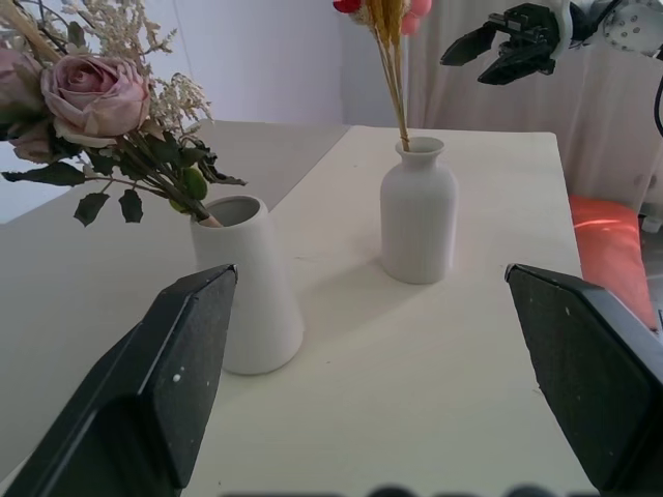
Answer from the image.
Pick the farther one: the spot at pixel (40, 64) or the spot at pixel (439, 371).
That would be the spot at pixel (439, 371).
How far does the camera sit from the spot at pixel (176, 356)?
Roughly 6.6 cm.
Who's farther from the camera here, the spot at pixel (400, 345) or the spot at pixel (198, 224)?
The spot at pixel (400, 345) sits farther back.
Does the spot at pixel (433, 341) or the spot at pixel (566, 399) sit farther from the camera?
Probably the spot at pixel (433, 341).
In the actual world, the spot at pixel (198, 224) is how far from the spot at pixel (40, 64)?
12.4 cm
